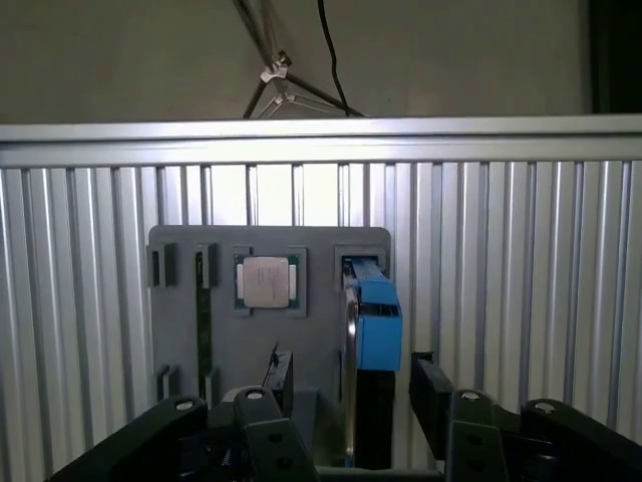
The real width of the small whitish square chip @ (x=266, y=275) is roughly 3.8 centimeters.
The small whitish square chip @ (x=266, y=275) lies at roughly 32.4 centimeters from the camera.
